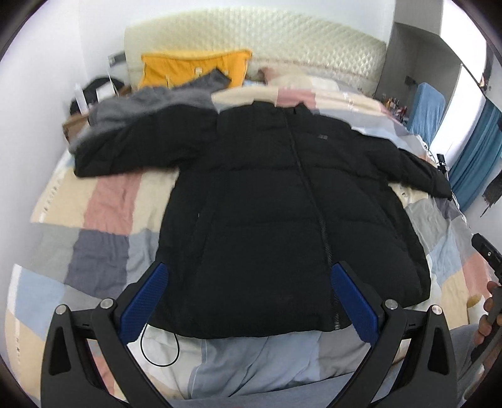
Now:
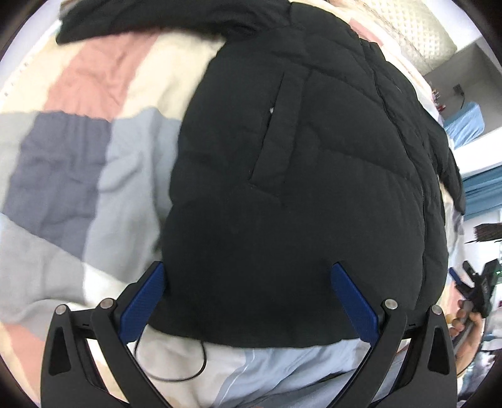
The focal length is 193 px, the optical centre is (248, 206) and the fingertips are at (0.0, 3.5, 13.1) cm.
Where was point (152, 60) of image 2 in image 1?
[141, 195]
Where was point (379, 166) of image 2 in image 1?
[275, 222]
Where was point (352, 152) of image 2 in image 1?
[252, 221]
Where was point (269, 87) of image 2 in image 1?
[199, 200]
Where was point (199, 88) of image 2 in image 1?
[166, 211]
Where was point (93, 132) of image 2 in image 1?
[119, 242]
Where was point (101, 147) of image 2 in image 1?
[125, 249]
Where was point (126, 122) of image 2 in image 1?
[135, 236]
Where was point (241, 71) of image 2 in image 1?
[184, 195]
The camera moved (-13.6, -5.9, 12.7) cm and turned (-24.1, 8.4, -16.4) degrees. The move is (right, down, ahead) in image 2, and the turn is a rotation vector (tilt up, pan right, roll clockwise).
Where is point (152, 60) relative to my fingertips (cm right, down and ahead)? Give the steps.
Match in image 1: (141, 195)
Lens distortion: too large to triangulate
Depth ≈ 17.8 cm
Right of the camera ≈ -12.9 cm
Down from the camera ≈ -19.6 cm
Offset = (right, down, depth) - fingertips = (-12.9, -19.6, 17.8) - (0.0, 3.5, 13.1) = (-12.9, -23.1, 4.7) cm
Would closing now pinch that exact spot? no
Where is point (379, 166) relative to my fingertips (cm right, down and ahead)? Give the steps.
Match in image 1: (275, 222)
Lens distortion: too large to triangulate
Depth ≈ 16.2 cm
Right of the camera ≈ 13.3 cm
Down from the camera ≈ -4.2 cm
Offset = (right, down, depth) - fingertips = (13.3, -4.2, 16.2) - (0.0, 3.5, 13.1) = (13.3, -7.7, 3.1) cm
Would closing now pinch that exact spot? no
